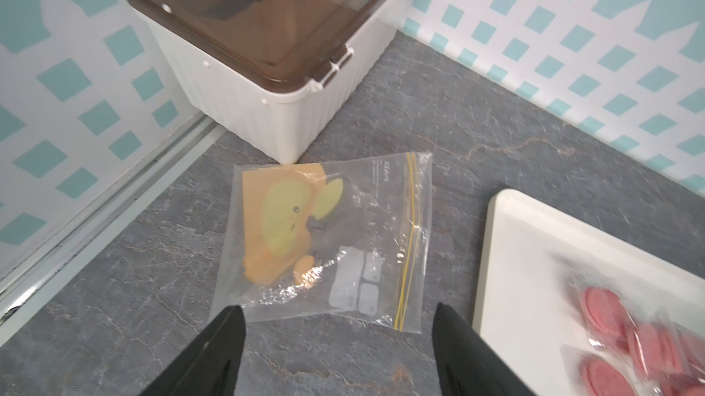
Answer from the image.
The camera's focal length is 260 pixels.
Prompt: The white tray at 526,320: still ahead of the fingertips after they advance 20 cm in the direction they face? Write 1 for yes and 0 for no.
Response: 0

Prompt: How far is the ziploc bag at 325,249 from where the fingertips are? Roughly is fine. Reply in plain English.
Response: 19 cm from the fingertips.

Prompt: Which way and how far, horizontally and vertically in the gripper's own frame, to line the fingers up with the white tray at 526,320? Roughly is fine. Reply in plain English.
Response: In the end effector's frame, pointing the fingers straight at the white tray at 526,320 calls for a shift of 20 cm to the right and 17 cm down.

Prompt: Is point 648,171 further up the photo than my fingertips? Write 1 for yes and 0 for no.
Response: 1.

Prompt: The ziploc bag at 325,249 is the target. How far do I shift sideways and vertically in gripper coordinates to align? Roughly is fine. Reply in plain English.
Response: The gripper should go 1 cm to the left and 11 cm down.

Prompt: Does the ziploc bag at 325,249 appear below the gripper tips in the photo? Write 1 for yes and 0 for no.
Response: 0.

